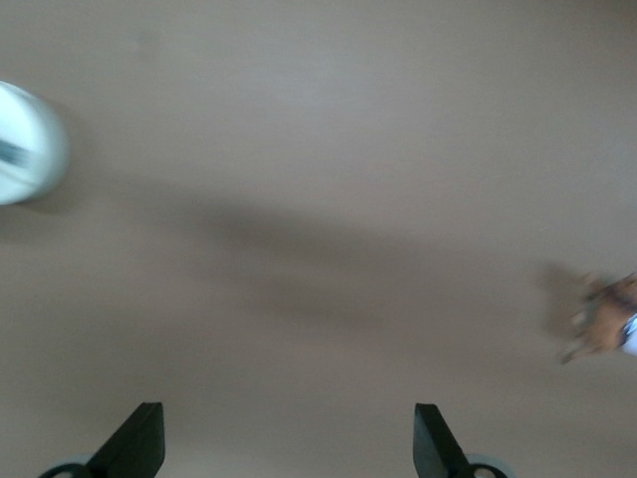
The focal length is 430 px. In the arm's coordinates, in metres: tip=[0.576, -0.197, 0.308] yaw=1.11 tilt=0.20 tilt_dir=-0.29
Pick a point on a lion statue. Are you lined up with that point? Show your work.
Lion statue: pixel (610, 315)
Going straight down, the gripper lands at: (296, 231)
Gap right in the image ≈ 0.336 m
Gap up in the image ≈ -0.093 m
Image right, in the arm's axes = (cos(yaw), sin(yaw)) = (cos(1.11), sin(1.11)) = (0.445, 0.896)
Image up, in the arm's axes = (-sin(yaw), cos(yaw)) = (-0.896, 0.445)
Move = gap right × image right + gap up × image up = 0.336 × (0.445, 0.896) + (-0.093) × (-0.896, 0.445) = (0.233, 0.260) m
Target = tip + move = (0.576, -0.197) + (0.233, 0.260) = (0.809, 0.063) m
Length of the move = √(0.233² + 0.260²) = 0.349 m
Lined up (within 0.02 m)? 0.349 ≥ 0.02, so no
